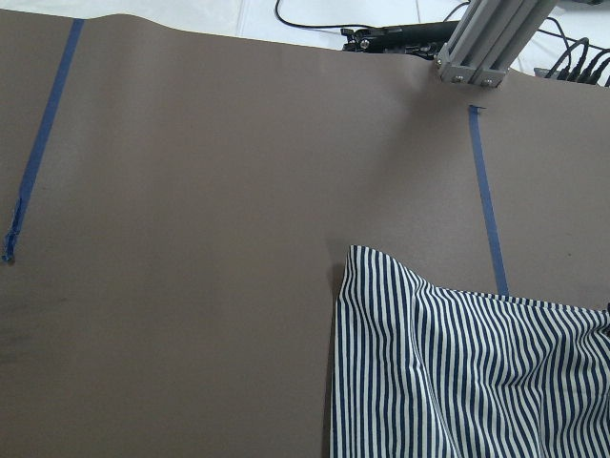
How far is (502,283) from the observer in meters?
0.383

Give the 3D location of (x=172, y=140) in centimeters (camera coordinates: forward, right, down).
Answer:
(39.2, -11.8, -8.0)

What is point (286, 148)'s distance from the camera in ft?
1.336

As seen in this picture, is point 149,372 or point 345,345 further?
point 345,345

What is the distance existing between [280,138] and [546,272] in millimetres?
267

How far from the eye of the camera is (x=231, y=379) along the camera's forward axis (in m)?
0.319

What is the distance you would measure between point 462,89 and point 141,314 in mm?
383

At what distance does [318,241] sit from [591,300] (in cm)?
24.7

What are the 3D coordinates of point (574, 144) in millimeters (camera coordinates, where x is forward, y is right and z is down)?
(462, 281, -91)

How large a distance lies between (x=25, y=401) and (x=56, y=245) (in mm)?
112

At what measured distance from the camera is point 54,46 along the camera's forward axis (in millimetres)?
415

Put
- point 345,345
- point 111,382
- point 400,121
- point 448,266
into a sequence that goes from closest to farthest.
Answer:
point 111,382 < point 345,345 < point 448,266 < point 400,121

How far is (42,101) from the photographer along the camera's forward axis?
389 mm

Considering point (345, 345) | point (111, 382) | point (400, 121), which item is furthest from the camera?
point (400, 121)

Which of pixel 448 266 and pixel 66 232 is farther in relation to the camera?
pixel 448 266

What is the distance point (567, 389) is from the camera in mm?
346

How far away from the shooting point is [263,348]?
1.086 ft

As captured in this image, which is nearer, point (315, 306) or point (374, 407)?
point (374, 407)

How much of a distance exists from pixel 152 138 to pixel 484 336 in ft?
1.064

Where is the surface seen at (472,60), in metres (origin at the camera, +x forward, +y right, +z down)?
(0.440, 0.166, -0.170)

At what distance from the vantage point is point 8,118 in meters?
0.377

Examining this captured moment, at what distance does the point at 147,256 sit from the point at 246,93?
184 millimetres

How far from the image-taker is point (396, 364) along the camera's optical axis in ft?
1.095
